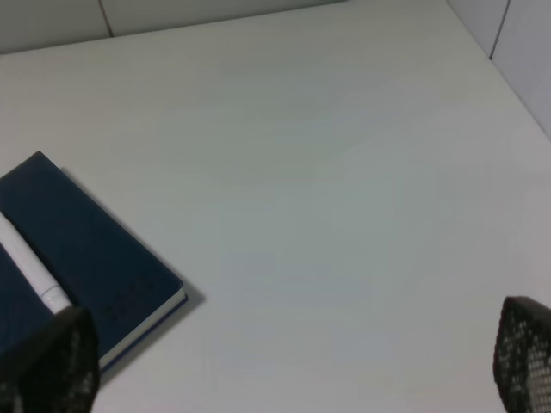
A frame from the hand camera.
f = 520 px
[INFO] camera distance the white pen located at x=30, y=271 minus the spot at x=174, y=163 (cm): -10.8
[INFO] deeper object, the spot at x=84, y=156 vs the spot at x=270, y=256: spot at x=84, y=156
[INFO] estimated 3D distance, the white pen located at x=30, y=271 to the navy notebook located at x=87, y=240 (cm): 4.8
